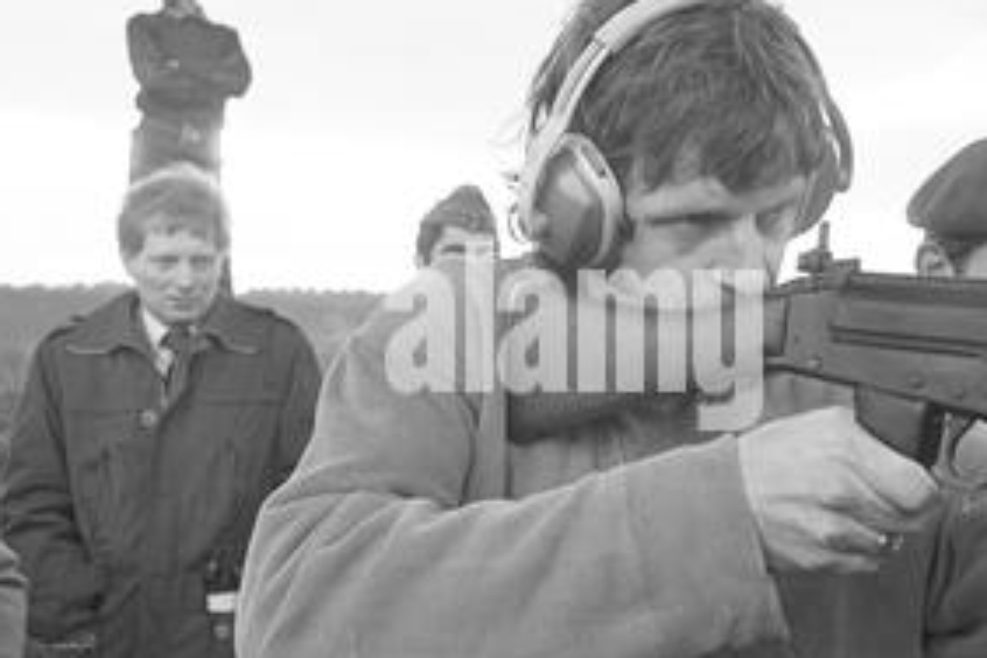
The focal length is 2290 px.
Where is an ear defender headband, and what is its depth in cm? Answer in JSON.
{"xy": [589, 180], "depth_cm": 130.5}
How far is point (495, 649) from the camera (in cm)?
118.7
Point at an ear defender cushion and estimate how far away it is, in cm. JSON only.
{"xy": [575, 204], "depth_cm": 130.6}
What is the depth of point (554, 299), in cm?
133.1
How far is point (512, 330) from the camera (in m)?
1.31
